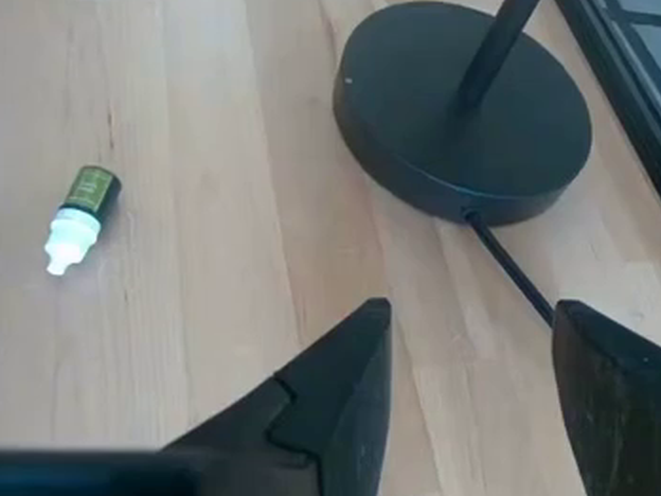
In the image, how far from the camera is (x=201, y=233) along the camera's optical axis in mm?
290

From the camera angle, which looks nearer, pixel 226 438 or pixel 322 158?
pixel 226 438

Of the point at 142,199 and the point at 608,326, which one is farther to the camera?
the point at 142,199

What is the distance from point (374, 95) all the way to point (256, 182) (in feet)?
0.252

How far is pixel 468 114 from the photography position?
12.94 inches

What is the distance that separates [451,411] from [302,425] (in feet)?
0.706

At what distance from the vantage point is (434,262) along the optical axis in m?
0.308

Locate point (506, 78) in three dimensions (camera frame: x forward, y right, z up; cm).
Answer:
(35.3, 10.5, 10.1)

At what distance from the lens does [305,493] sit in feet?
0.211

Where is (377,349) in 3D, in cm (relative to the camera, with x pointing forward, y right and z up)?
(8.9, 0.7, -1.5)

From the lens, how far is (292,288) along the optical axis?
0.284 metres

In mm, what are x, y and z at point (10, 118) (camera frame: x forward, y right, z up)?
(302, -146, 60)

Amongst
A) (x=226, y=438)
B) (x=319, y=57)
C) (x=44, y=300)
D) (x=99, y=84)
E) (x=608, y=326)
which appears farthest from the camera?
(x=319, y=57)

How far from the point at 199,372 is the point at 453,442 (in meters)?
0.110

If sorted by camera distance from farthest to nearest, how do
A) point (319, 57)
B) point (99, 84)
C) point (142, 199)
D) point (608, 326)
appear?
point (319, 57) → point (99, 84) → point (142, 199) → point (608, 326)

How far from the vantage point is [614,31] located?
426 millimetres

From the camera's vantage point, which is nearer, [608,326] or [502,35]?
[608,326]

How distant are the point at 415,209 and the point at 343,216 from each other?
0.040 metres

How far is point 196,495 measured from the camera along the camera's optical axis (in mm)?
40

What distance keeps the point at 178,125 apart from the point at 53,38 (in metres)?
0.082

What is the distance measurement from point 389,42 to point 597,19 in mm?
196

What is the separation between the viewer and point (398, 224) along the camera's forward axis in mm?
315

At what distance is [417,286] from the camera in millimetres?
297
